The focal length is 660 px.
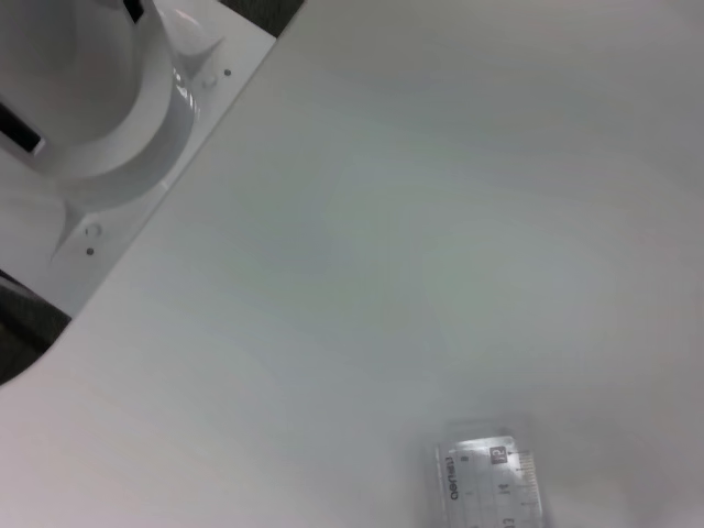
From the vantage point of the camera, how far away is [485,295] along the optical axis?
226 mm

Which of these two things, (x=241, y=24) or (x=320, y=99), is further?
(x=241, y=24)

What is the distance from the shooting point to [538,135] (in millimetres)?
238

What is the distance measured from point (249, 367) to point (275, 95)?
0.097 m

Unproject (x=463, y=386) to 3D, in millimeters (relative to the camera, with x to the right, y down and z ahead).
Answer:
(34, 40, 220)

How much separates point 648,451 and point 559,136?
0.110 m

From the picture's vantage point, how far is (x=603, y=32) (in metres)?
0.247

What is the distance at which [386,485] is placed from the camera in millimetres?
215

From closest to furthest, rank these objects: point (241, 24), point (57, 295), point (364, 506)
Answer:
point (364, 506) < point (57, 295) < point (241, 24)

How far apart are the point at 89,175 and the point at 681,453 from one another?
0.628 metres

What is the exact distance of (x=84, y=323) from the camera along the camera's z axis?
22.1 cm

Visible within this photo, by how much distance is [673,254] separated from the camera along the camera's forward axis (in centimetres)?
23.1

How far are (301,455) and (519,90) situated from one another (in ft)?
0.486

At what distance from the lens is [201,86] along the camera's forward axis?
0.840m

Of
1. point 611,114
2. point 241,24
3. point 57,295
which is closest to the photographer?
point 611,114

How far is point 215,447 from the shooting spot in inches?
8.47

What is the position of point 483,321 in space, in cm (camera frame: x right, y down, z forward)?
(4.2, 1.9, 22.4)

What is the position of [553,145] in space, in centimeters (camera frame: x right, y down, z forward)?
(6.9, -4.3, 23.7)

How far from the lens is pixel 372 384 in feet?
0.724

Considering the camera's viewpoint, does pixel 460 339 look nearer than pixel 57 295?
Yes

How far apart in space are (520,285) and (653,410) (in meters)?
0.059

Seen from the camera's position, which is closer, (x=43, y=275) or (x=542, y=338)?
(x=542, y=338)

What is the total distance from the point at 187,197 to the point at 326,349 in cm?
7.1
